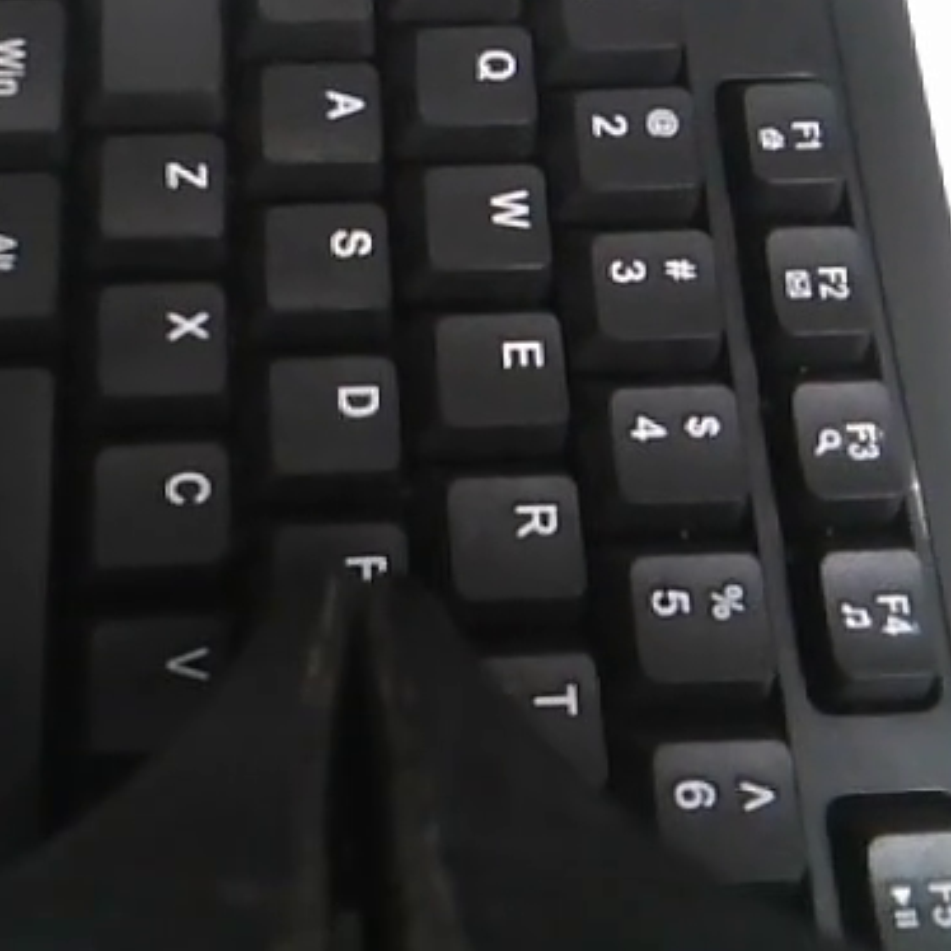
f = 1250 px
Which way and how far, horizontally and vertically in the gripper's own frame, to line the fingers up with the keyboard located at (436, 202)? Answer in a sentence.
In the tool frame, pointing the fingers straight at the keyboard located at (436, 202) calls for a shift of 0.011 meters to the right and 0.042 meters up.
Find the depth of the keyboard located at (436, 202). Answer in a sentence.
The keyboard sits about 0.147 meters away.
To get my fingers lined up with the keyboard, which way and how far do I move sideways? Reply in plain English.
0.011 meters to the right to line up with the keyboard.
